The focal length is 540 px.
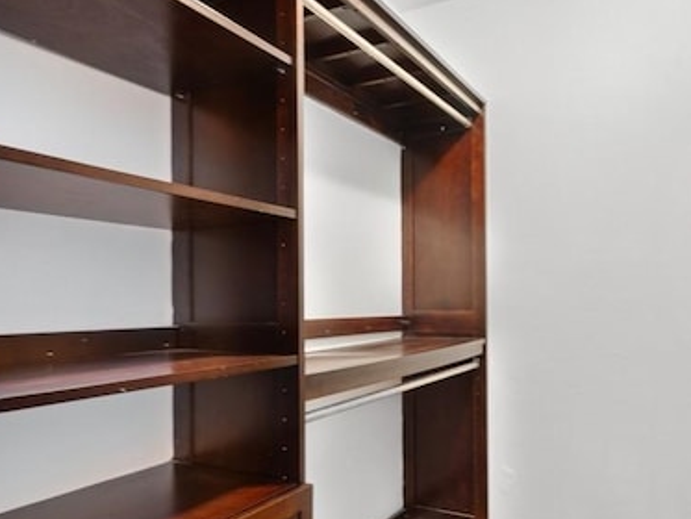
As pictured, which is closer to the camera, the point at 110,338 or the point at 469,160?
the point at 110,338

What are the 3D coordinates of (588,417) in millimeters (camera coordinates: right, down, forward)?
(1018, 663, 2092)

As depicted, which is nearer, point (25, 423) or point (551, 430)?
point (25, 423)

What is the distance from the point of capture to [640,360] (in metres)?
2.00

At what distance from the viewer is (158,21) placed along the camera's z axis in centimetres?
122

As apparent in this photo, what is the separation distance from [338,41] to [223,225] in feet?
2.80

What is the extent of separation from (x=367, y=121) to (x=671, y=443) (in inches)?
71.0

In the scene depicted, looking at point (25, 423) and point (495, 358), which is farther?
point (495, 358)

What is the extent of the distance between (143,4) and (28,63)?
32cm

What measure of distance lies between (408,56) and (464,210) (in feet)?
2.59

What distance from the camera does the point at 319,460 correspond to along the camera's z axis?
2.02 meters

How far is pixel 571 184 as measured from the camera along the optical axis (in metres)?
2.20

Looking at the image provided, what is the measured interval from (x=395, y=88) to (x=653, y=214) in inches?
45.3

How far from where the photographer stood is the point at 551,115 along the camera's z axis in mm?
2270

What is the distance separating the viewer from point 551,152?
7.41ft

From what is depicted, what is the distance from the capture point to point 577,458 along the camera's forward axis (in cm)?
210

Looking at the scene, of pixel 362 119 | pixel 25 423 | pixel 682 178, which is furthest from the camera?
pixel 362 119

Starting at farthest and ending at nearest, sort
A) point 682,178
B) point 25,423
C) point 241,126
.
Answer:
point 682,178 → point 241,126 → point 25,423

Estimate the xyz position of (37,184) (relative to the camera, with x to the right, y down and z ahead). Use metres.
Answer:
(-0.52, -0.12, 1.04)

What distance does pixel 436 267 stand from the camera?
99.1 inches

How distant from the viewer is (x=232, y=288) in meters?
1.44

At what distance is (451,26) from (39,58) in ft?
6.03

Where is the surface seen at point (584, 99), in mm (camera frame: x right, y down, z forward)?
(1010, -670, 2196)
